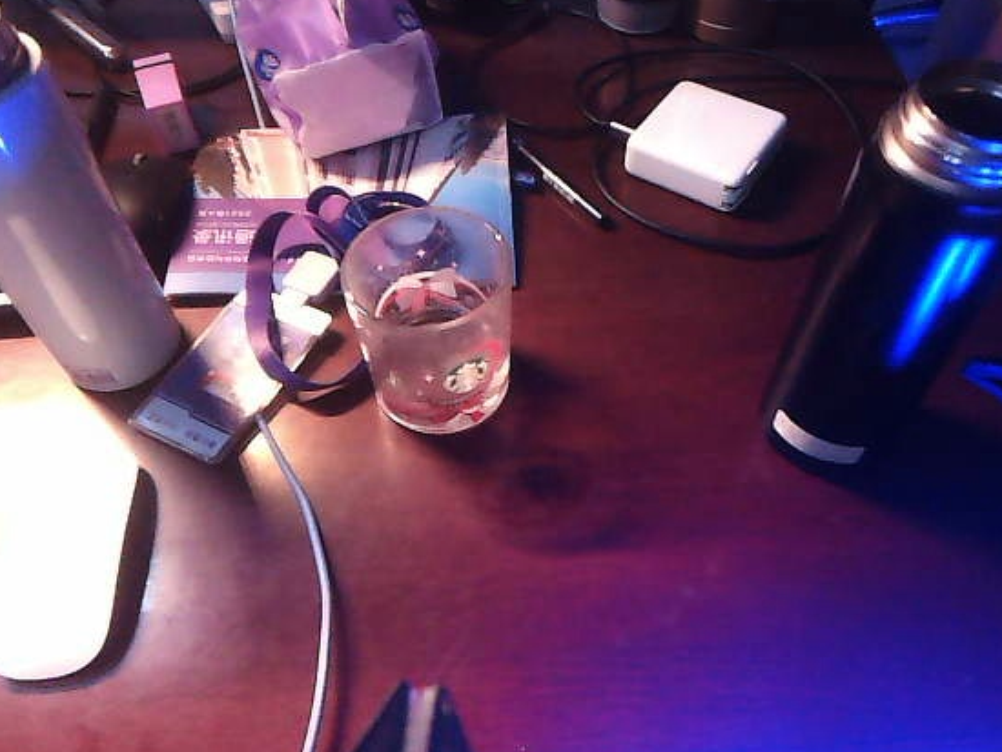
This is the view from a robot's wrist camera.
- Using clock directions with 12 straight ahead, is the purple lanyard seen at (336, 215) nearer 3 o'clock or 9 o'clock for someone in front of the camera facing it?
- 3 o'clock.
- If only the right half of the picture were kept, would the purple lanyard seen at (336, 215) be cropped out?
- Yes.
